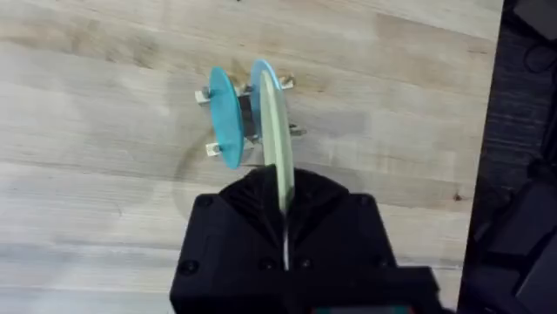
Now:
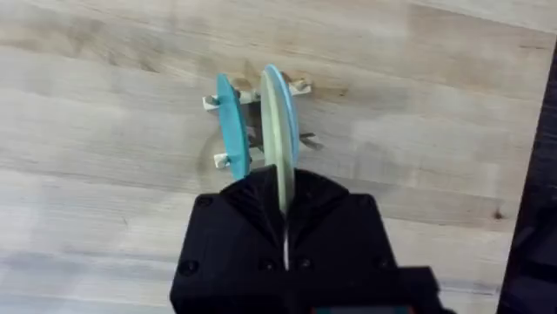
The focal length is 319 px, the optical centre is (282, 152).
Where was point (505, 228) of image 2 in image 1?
[464, 209]
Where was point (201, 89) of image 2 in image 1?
[192, 84]
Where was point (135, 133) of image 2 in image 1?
[130, 125]
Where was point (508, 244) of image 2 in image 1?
[467, 223]
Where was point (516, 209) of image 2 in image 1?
[472, 192]
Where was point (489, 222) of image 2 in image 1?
[450, 204]
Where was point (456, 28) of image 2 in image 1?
[415, 34]
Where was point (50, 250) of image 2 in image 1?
[43, 241]
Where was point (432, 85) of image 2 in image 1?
[398, 83]
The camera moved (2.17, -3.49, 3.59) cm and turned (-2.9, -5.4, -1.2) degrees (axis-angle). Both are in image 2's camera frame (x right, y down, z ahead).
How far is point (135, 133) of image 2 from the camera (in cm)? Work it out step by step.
In image 1: (130, 125)
Lens distortion: small
Without the rotation = (130, 125) rotated by (2.9, 5.4, 1.2) degrees = (165, 107)
Disparity in x = 165 − 135 = 30 px
Pixels from centre = 165 − 282 = -117 px
Depth = (focal length × move right − pixels from centre × move ahead) ÷ disparity = (319 × 2.17 − (-117) × 3.59) ÷ 30 = (692.23 − (-420.03)) ÷ 30 = 1112.26 ÷ 30 = 37.1 cm
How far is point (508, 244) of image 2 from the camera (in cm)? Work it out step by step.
In image 1: (467, 223)
Lens distortion: small
Without the rotation = (467, 223) rotated by (2.9, 5.4, 1.2) degrees = (506, 214)
Disparity in y = 214 − 244 = -30 px
Pixels from centre = 214 − 152 = 62 px
Depth = (focal length × move down − pixels from centre × move ahead) ÷ disparity = (319 × (-3.49) − 62 × 3.59) ÷ (-30) = (-1113.31 − 222.58) ÷ (-30) = -1335.89 ÷ (-30) = 44.5 cm
